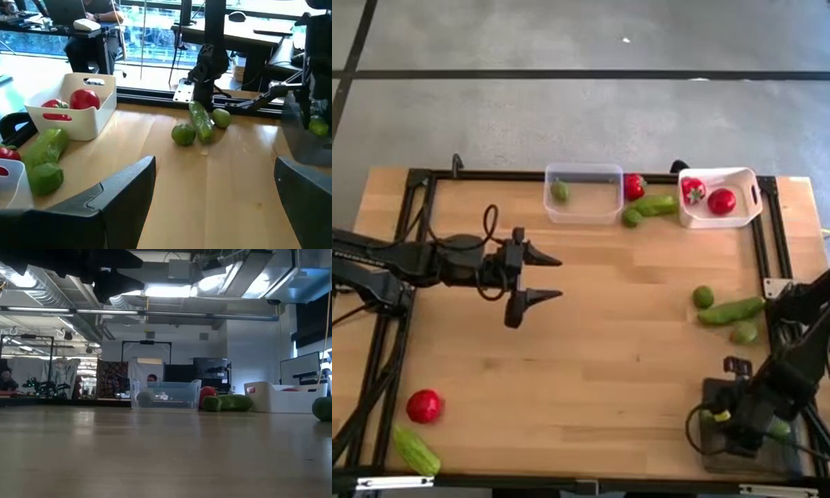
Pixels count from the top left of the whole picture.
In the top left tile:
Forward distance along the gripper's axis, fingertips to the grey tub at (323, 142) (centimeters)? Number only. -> 31.2
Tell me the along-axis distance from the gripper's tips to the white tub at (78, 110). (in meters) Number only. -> 0.329
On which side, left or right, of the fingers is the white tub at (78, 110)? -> left
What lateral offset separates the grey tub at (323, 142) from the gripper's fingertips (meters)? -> right 0.241
